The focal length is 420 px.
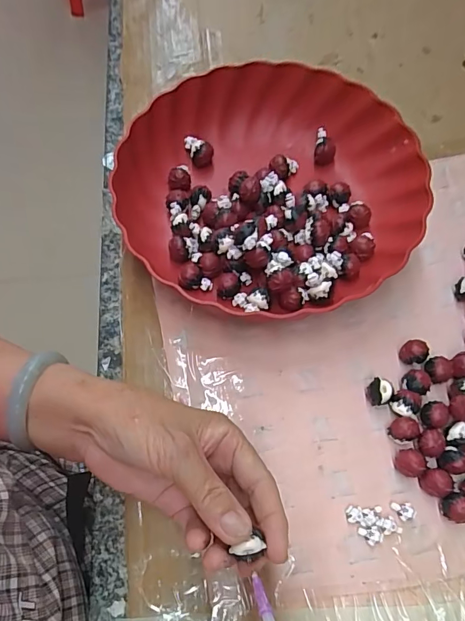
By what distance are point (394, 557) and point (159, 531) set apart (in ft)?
0.541

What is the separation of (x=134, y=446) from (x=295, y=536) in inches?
5.63

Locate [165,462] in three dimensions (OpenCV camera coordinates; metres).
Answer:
(-0.036, 0.082, 0.202)

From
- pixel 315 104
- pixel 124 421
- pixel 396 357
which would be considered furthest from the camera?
pixel 315 104

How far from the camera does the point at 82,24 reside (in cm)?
208.9

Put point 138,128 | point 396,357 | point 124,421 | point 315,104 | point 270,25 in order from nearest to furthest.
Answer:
point 124,421 → point 396,357 → point 138,128 → point 315,104 → point 270,25

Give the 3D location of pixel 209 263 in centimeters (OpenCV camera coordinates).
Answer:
(-2.2, -2.9, 36.0)

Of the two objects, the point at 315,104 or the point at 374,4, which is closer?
the point at 315,104

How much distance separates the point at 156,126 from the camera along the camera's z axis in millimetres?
408

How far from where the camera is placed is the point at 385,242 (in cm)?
38.2

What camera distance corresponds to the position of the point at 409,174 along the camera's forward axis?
390mm

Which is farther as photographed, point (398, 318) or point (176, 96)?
point (176, 96)

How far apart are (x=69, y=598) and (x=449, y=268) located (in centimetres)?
39.5

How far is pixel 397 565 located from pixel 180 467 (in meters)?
0.180

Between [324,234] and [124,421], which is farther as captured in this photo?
[324,234]

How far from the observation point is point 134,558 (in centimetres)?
25.5

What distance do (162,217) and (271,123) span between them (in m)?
0.142

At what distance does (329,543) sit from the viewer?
26.6 cm

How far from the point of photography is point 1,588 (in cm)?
16.0

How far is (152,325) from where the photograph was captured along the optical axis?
349mm

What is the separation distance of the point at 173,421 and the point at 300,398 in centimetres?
13.3

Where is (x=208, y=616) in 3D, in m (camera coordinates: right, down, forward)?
(-0.016, 0.204, 0.235)

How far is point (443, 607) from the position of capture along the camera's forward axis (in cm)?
24.9
